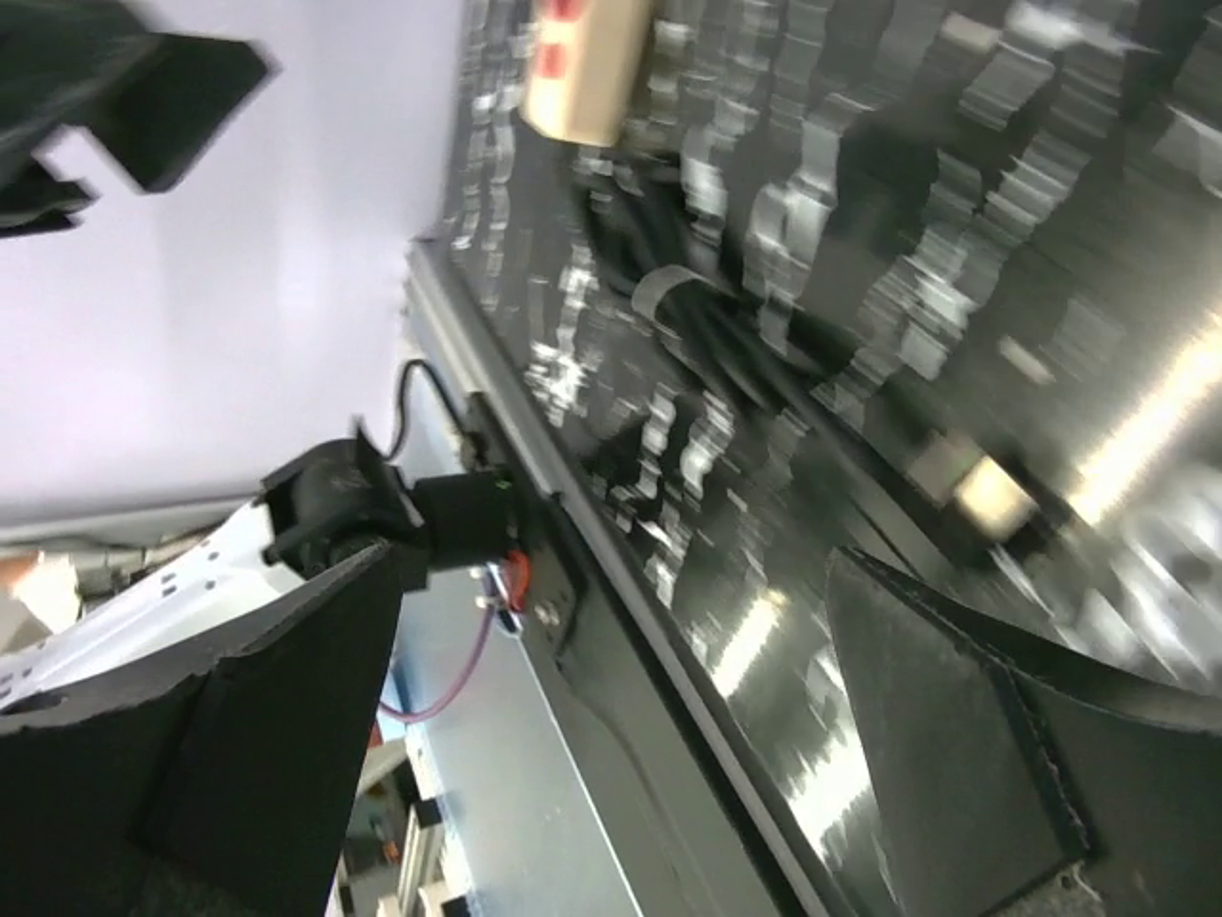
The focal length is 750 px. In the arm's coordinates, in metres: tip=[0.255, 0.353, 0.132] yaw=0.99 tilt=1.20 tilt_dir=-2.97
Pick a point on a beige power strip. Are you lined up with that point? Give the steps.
Beige power strip: pixel (592, 39)
Going straight down, the gripper lands at: (989, 507)
Offset right in the picture: about -0.179 m
Offset up in the picture: about 0.186 m
Picture right, in the arm's axes = (cos(yaw), sin(yaw)) = (cos(0.99), sin(0.99)) = (0.549, 0.836)
Picture up, in the arm's axes = (-sin(yaw), cos(yaw)) = (-0.836, 0.549)
Move = offset right * picture right + offset up * picture up = -0.179 * (0.549, 0.836) + 0.186 * (-0.836, 0.549) = (-0.254, -0.048) m
New position = tip + move = (0.255, 0.353) + (-0.254, -0.048) = (0.001, 0.305) m
Length of the move = sqrt((-0.254)^2 + (-0.048)^2) = 0.258 m
Lined up (within 0.02 m)? 0.258 >= 0.02, so no
